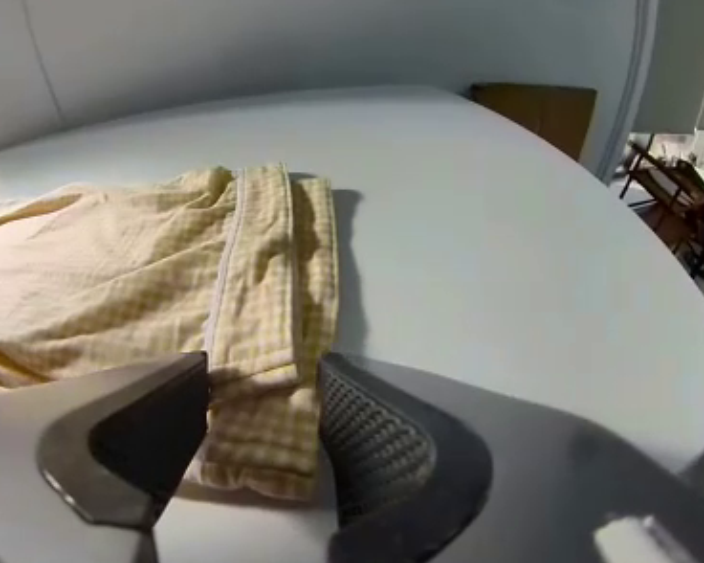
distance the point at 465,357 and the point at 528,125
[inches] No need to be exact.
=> Close to 38 in.
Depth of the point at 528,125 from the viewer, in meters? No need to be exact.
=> Approximately 0.80 m.
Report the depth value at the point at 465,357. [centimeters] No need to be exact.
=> I'd say 15 cm.
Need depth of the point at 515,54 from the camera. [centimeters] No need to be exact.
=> Around 63 cm.
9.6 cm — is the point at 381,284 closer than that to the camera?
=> No
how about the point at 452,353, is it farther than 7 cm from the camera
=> Yes
